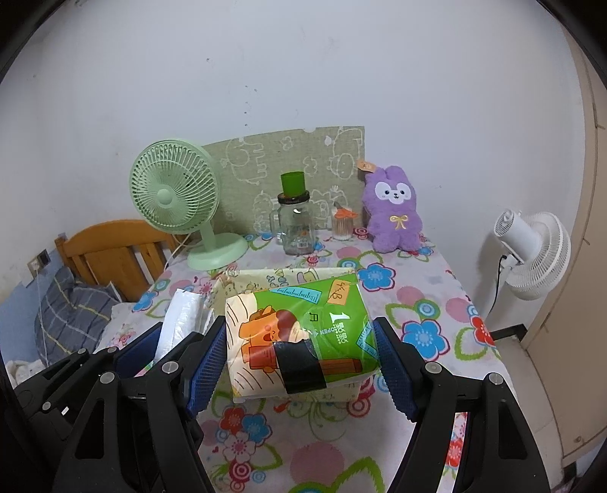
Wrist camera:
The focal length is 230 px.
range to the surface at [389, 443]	7 inches
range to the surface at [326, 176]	23 inches
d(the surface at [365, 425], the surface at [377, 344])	8 inches
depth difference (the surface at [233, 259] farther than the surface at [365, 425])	14 inches
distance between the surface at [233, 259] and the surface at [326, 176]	13 inches
